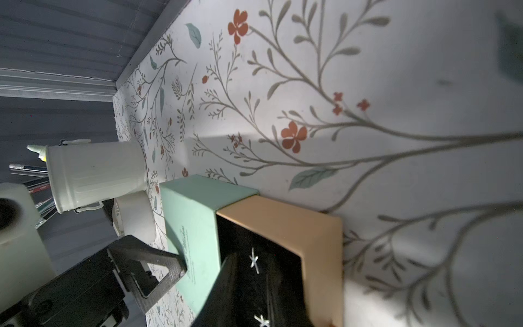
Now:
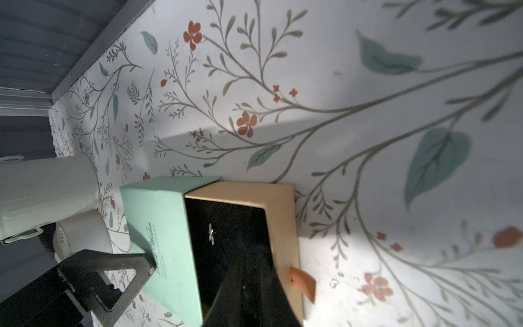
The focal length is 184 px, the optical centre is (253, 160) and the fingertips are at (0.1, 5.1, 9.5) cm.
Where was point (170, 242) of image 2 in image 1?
[200, 253]
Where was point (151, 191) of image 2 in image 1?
[185, 198]
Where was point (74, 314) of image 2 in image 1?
[118, 292]
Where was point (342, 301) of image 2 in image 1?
out of view
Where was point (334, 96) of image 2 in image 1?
[432, 117]
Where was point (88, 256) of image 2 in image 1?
[132, 244]
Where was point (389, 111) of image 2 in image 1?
out of view
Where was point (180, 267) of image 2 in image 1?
[208, 280]
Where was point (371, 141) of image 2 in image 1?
[492, 195]
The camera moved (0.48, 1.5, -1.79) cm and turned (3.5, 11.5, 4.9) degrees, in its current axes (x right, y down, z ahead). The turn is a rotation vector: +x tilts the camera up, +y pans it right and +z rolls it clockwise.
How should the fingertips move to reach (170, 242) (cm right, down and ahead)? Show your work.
In image 1: (200, 253)
Lens distortion: small
With the camera's turn undone = (200, 253) rotated by (-3.5, -11.5, -4.9) degrees = (164, 282)
Disparity in y = 282 - 242 = 40 px
Pixels from centre = 282 - 160 = 122 px
Depth = (focal length × move down - pixels from centre × move ahead) / disparity = (184 × 1.5 - 122 × (-1.79)) / 40 = (276 - (-218.38)) / 40 = 494.38 / 40 = 12.4 cm
Right of the camera ≈ -5.6 cm
Down from the camera ≈ 5.1 cm
Offset = (right, down, depth) - fingertips = (-5.6, 5.1, 12.4) - (0.1, 5.1, 9.5) = (-5.7, 0.0, 2.9) cm
Would the fingertips close on that exact spot? no
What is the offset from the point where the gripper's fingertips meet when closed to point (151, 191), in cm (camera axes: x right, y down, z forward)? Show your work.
In image 1: (185, 198)
Lens distortion: small
With the camera's turn undone = (185, 198) rotated by (-3.5, -11.5, -4.9) degrees = (142, 223)
Disparity in y = 223 - 191 = 32 px
Pixels from centre = 223 - 160 = 63 px
Depth = (focal length × move down - pixels from centre × move ahead) / disparity = (184 × 1.5 - 63 × (-1.79)) / 32 = (276 - (-112.77)) / 32 = 388.77 / 32 = 12.1 cm
Right of the camera ≈ -6.7 cm
Down from the camera ≈ 1.9 cm
Offset = (right, down, depth) - fingertips = (-6.7, 1.9, 12.1) - (0.1, 5.1, 9.5) = (-6.8, -3.2, 2.6) cm
Would the fingertips close on that exact spot? no
